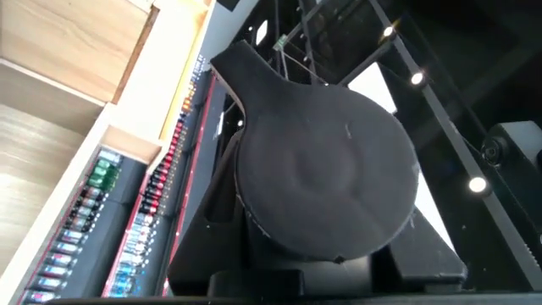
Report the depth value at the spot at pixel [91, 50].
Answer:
Depth: 64.7 cm.
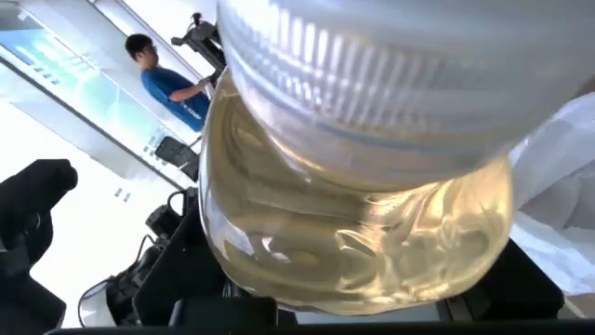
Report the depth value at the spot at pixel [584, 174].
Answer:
Depth: 42.9 cm.
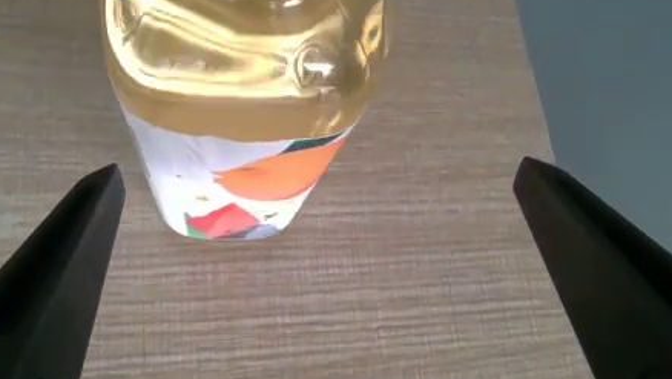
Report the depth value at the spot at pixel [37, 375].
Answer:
Depth: 6.8 cm.
